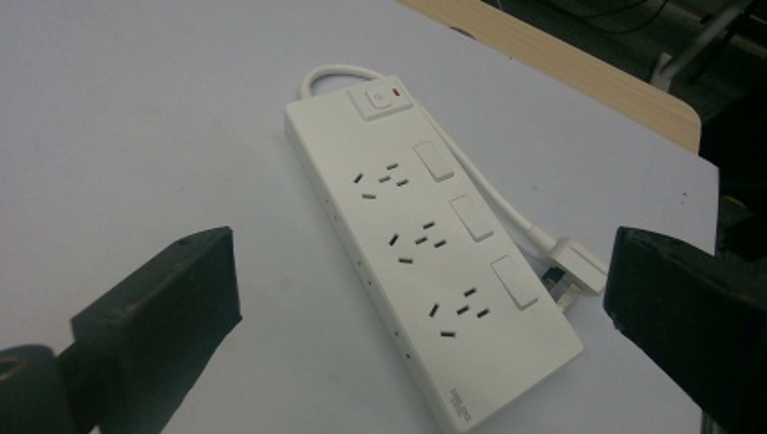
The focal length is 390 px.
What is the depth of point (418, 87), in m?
0.31
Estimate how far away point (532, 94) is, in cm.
32.8
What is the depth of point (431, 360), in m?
0.19
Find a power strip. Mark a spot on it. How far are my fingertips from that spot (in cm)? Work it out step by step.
Where the fingertips would meet: at (413, 239), depth ≈ 11.2 cm
Power strip: at (426, 245), depth ≈ 22.1 cm
Forward = object depth − fingertip depth = 22.1 − 11.2 = 10.9 cm
Right of the fingertips ≈ 1.5 cm
Down from the fingertips ≈ 1.0 cm
Straight-line distance = √(forward² + right² + down²) = √(10.9² + 1.5² + 1.0²) = 11.0 cm
